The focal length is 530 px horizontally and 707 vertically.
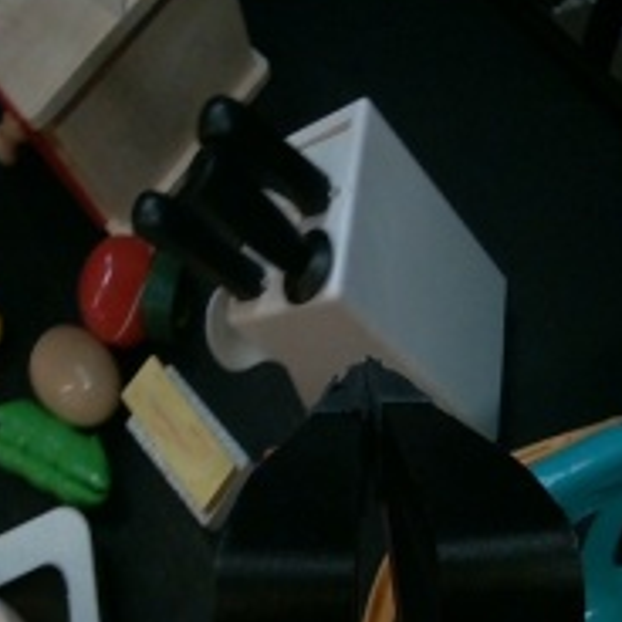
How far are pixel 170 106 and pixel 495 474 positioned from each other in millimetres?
326

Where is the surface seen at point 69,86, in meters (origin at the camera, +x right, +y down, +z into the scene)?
(-0.133, -0.093, 0.298)

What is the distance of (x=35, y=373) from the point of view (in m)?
0.326

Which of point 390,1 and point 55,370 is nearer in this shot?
point 55,370

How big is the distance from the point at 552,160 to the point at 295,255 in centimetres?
23.4

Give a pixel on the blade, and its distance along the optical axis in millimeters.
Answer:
(258, 218), 187 millimeters

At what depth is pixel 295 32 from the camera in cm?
43.3

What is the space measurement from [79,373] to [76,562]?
0.270 feet

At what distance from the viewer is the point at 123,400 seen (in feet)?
1.141

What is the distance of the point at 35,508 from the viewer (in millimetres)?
336

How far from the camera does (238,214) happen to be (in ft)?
0.601

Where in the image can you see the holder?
(403, 261)

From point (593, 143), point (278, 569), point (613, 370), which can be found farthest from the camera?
point (593, 143)

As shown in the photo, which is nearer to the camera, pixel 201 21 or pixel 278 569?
pixel 278 569

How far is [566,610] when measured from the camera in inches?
2.71

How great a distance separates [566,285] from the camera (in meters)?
0.321

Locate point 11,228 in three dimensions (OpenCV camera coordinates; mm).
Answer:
(-231, -48, 417)

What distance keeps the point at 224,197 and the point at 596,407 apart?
0.233m

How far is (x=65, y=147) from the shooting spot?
321mm
